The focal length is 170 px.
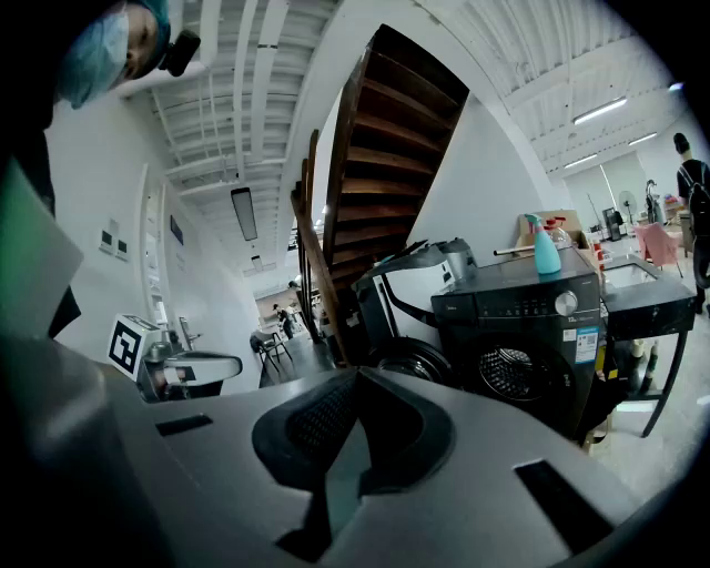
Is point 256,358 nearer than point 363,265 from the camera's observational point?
No

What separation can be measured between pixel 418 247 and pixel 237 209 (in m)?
1.894

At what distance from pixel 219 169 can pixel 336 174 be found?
1109 millimetres

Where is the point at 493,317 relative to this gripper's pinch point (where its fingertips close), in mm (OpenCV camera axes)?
(451, 53, 352)

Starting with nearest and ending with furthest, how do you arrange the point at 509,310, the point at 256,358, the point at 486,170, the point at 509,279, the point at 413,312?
1. the point at 509,310
2. the point at 509,279
3. the point at 413,312
4. the point at 486,170
5. the point at 256,358

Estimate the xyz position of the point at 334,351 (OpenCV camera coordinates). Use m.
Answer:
(-0.323, 0.893, 2.179)

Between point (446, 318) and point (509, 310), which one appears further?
point (446, 318)

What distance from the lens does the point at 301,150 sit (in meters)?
1.281

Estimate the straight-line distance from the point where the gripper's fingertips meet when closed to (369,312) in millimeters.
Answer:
1142

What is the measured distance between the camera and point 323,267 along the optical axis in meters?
1.846

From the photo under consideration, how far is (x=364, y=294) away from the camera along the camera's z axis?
1.232 metres

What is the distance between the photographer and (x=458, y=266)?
1344 mm

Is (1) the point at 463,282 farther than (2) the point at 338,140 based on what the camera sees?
No

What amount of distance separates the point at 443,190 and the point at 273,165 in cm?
192.2

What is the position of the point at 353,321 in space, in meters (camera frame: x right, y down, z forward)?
(-0.061, 0.452, 2.092)

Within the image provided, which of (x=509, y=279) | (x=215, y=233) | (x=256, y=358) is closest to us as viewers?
(x=509, y=279)

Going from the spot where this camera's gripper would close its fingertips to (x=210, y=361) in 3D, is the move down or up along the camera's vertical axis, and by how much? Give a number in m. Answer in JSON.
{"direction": "down", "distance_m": 0.039}

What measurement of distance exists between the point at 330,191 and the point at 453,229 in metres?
1.407

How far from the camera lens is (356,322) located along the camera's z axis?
207.8 centimetres

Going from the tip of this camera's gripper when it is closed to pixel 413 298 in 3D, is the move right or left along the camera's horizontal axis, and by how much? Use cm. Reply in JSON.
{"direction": "right", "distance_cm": 33.0}

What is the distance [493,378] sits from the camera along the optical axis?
0.566 metres

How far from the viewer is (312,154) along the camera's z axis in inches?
48.30

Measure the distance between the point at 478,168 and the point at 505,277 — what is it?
1563 millimetres

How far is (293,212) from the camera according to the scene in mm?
2474

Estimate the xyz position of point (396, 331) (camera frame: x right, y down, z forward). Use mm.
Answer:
(255, 302, 1073)

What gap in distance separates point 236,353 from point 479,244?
3.265m

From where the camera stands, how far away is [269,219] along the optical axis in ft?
8.276
